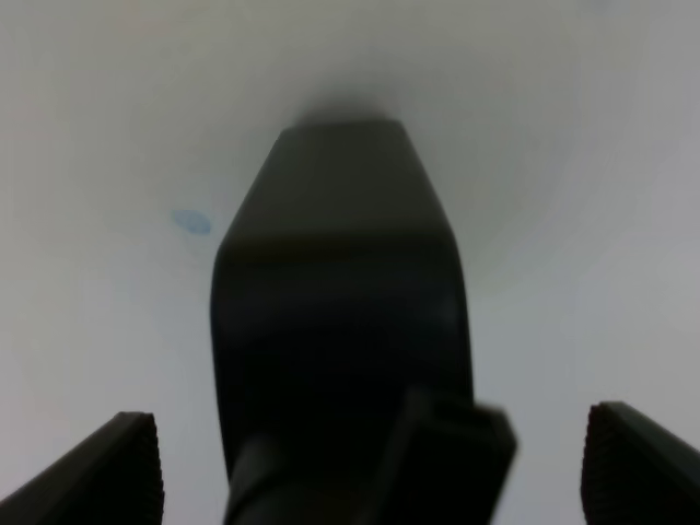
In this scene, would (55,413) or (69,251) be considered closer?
(69,251)

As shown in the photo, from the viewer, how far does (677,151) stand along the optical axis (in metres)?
0.193

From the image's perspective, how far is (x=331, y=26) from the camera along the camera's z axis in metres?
0.180

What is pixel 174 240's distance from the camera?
0.659ft

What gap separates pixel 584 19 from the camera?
180mm

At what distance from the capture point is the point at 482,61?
7.22 inches

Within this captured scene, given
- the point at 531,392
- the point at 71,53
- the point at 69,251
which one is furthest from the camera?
the point at 531,392

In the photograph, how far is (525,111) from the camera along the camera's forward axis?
0.188 metres

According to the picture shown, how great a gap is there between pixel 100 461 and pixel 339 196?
0.057 meters

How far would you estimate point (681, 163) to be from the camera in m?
0.194

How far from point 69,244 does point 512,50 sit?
14.0 centimetres

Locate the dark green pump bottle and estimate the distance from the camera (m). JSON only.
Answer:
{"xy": [339, 317], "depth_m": 0.097}

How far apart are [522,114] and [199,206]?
97mm

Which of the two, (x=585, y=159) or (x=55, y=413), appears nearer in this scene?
(x=585, y=159)

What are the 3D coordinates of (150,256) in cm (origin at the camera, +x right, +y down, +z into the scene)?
(-6.3, -0.3, 20.3)

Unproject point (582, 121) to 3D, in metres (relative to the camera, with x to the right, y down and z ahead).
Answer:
(0.064, -0.041, 0.190)

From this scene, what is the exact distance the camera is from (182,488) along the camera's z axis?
0.235 metres

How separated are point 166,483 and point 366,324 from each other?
6.55 inches
